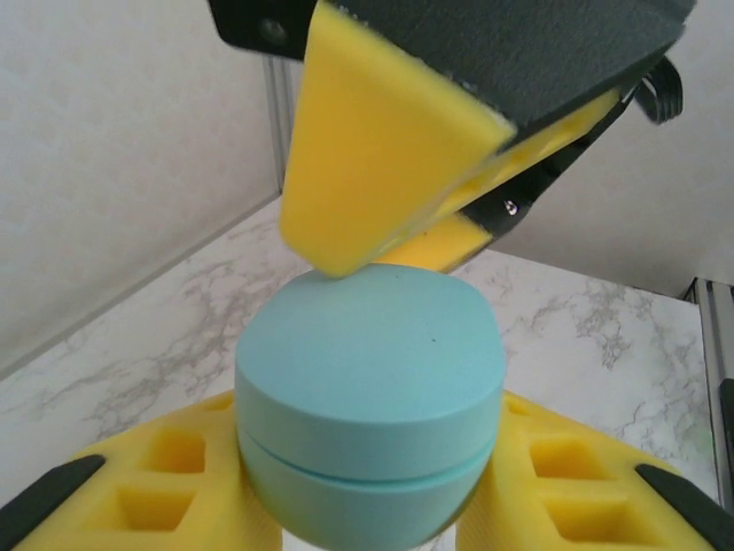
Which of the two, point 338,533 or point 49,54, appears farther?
point 49,54

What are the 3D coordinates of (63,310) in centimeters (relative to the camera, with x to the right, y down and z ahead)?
(-39.2, 4.6, 58.2)

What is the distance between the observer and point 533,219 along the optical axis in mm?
738

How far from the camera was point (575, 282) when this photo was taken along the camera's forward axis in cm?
65.2

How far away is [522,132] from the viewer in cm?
6.1

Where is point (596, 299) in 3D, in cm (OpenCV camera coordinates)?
(32.5, 3.3, 62.2)

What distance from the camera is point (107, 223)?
0.60 meters

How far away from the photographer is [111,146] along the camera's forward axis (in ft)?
1.89

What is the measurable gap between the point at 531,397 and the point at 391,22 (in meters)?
0.49

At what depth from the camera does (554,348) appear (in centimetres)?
54.6

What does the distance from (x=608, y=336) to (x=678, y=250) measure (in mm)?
216

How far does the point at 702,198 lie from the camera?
1.994 ft

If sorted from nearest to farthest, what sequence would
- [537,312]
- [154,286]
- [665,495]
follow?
[665,495] < [537,312] < [154,286]

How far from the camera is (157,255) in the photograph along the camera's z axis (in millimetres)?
698

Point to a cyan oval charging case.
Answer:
[371,397]

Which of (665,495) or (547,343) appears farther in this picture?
(547,343)

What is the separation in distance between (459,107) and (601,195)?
2.318 feet

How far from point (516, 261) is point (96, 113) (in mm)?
609
